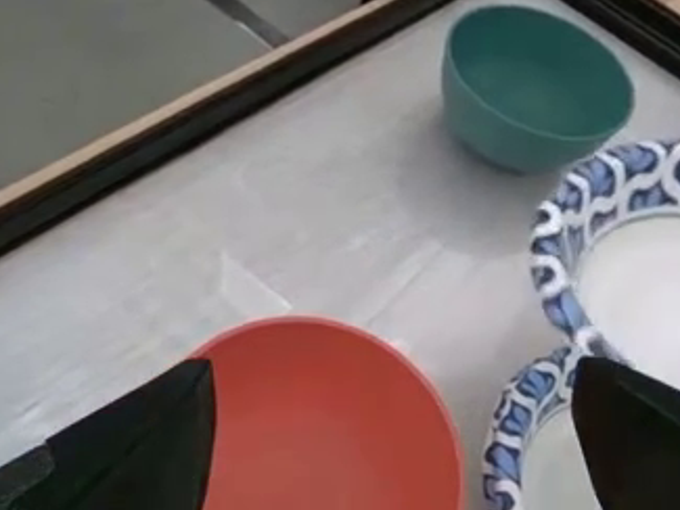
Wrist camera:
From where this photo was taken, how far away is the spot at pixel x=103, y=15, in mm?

1823 mm

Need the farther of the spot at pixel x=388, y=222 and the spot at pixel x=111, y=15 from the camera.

the spot at pixel x=111, y=15

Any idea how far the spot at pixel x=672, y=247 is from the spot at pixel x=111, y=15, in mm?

1776 mm

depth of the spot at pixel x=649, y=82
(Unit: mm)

716 mm

